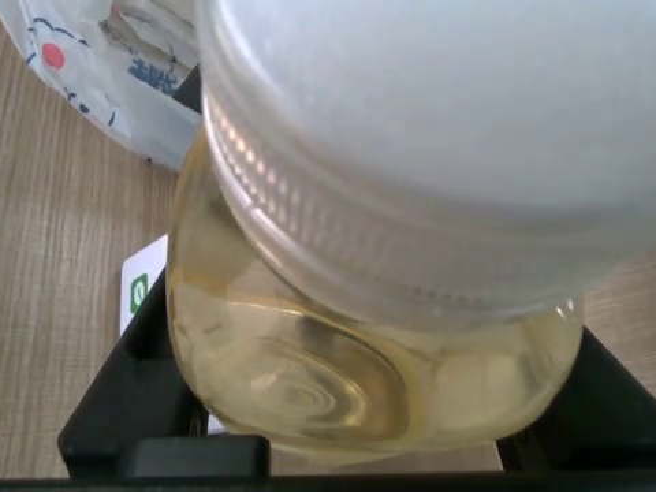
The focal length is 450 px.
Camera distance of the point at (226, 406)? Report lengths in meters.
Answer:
0.076 m
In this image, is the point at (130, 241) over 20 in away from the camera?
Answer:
Nope
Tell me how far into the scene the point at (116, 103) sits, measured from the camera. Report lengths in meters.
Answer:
0.227 m
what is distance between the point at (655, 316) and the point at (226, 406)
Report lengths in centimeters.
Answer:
37.6 cm
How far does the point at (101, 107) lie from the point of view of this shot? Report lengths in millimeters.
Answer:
242 mm
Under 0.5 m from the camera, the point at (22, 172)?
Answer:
Yep
